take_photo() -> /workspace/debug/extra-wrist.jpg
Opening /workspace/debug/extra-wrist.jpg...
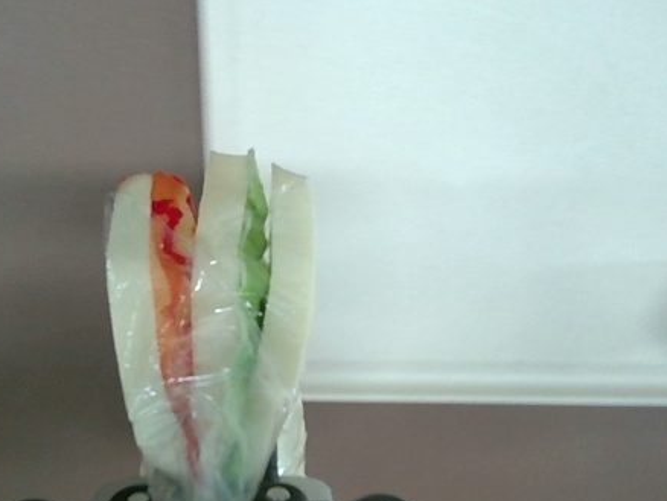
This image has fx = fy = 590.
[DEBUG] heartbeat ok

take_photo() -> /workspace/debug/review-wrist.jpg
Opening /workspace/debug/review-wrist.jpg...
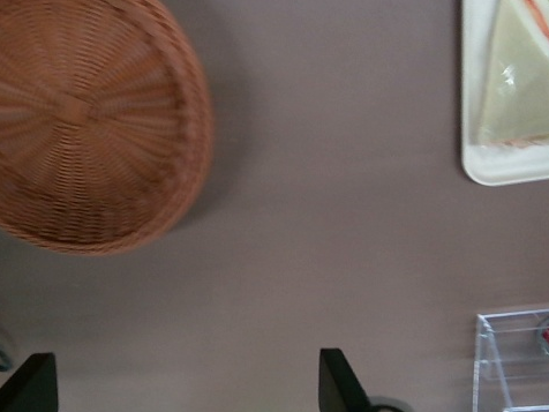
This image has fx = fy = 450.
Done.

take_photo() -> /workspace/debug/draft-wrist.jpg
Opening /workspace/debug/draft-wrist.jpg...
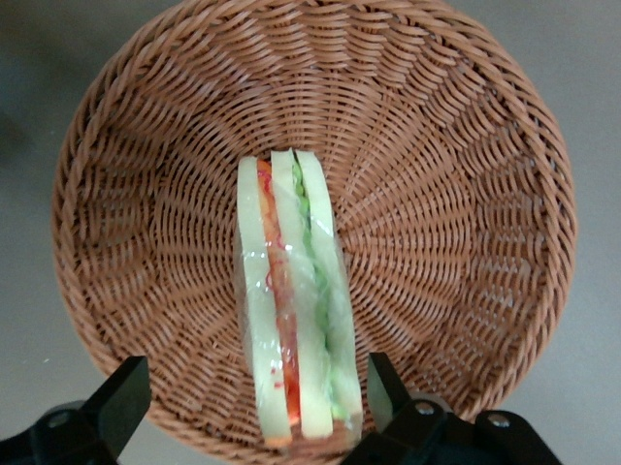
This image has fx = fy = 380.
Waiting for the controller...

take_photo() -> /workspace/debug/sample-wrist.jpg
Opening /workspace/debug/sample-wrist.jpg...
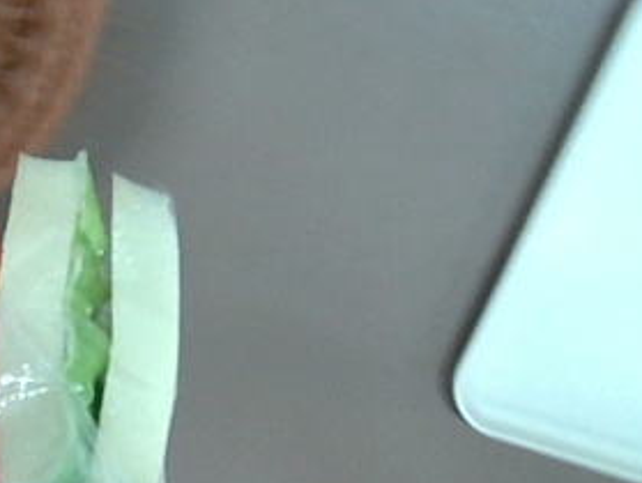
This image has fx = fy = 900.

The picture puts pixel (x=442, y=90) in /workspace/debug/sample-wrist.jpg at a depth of 473 millimeters.
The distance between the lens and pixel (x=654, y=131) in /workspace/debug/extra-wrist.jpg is 305 millimeters.
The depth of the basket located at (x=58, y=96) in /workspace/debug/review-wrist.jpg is 444 millimeters.
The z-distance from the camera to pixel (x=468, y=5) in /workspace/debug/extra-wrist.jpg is 290 millimeters.
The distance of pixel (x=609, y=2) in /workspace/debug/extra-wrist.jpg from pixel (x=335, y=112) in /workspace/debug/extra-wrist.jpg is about 141 millimeters.
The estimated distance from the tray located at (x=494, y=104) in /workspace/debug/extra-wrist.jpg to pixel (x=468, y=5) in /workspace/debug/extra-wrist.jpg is 49 millimeters.
